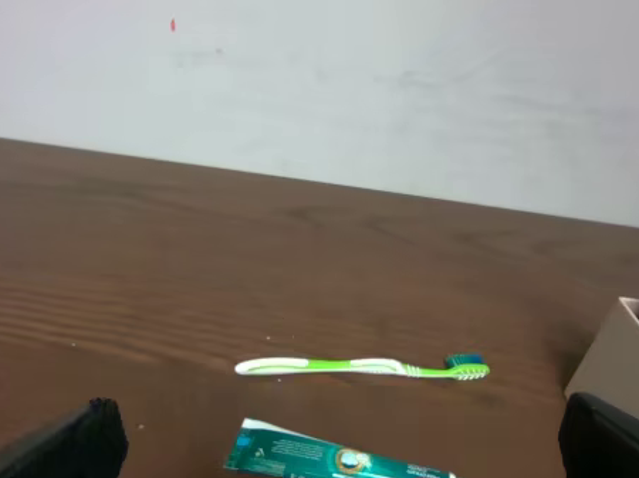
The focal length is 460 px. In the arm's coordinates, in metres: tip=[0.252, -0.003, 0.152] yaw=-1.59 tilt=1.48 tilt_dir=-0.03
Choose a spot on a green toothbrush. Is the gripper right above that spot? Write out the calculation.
Green toothbrush: pixel (467, 368)
Spot straight below the gripper: below the image
Offset right in the image ≈ 0.129 m
Offset up in the image ≈ 0.190 m
Image right, in the arm's axes = (cos(yaw), sin(yaw)) = (cos(-1.59), sin(-1.59)) = (-0.019, -1.000)
Image up, in the arm's axes = (-sin(yaw), cos(yaw)) = (1.000, -0.019)
Move = offset right * image right + offset up * image up = 0.129 * (-0.019, -1.000) + 0.190 * (1.000, -0.019) = (0.188, -0.133) m
Goal = tip + move = (0.252, -0.003) + (0.188, -0.133) = (0.440, -0.136) m
Length of the move = sqrt(0.188^2 + (-0.133)^2) = 0.230 m
Lined up (within 0.02 m)? 0.230 >= 0.02, so no
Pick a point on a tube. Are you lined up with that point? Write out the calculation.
Tube: pixel (276, 453)
Spot straight below the gripper: below the image
Offset right in the image ≈ -0.007 m
Offset up in the image ≈ 0.100 m
Image right, in the arm's axes = (cos(yaw), sin(yaw)) = (cos(-1.59), sin(-1.59)) = (-0.019, -1.000)
Image up, in the arm's axes = (-sin(yaw), cos(yaw)) = (1.000, -0.019)
Move = offset right * image right + offset up * image up = -0.007 * (-0.019, -1.000) + 0.100 * (1.000, -0.019) = (0.100, 0.005) m
Goal = tip + move = (0.252, -0.003) + (0.100, 0.005) = (0.352, 0.002) m
Length of the move = sqrt(0.100^2 + 0.005^2) = 0.100 m
Lined up (within 0.02 m)? 0.100 >= 0.02, so no
